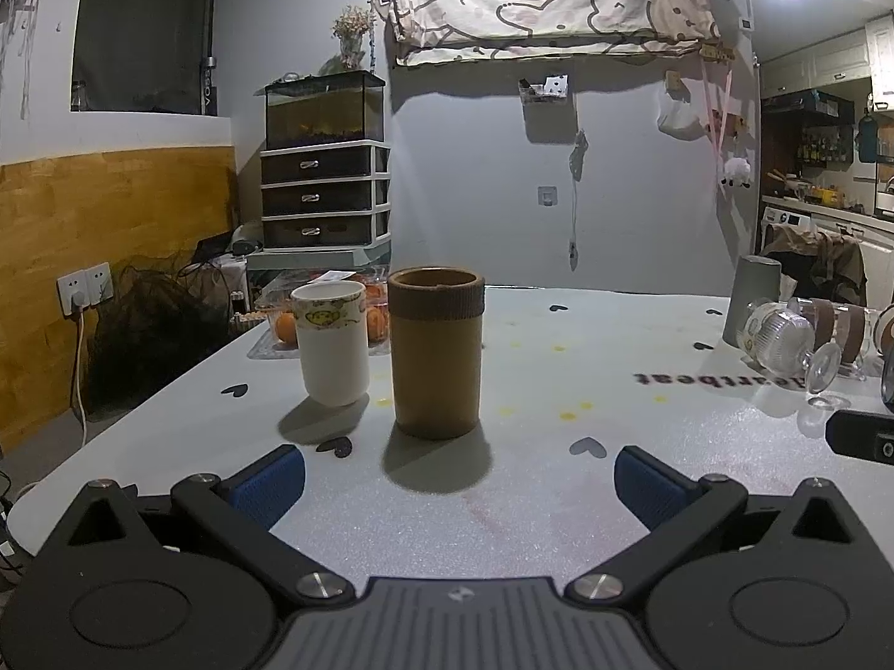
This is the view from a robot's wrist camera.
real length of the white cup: 11.2 cm
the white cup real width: 6.0 cm
